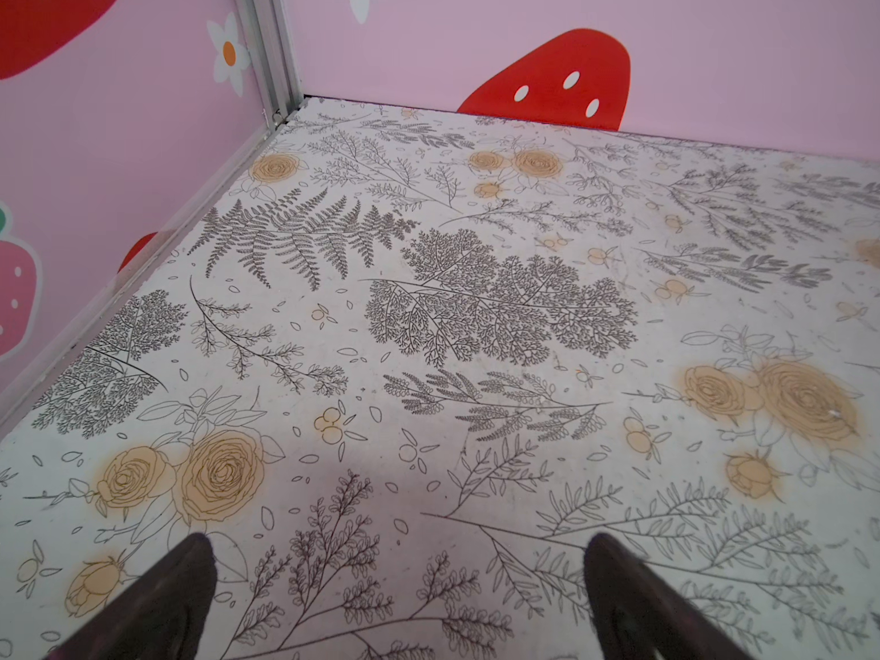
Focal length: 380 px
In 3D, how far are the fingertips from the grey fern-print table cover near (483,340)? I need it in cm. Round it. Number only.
13

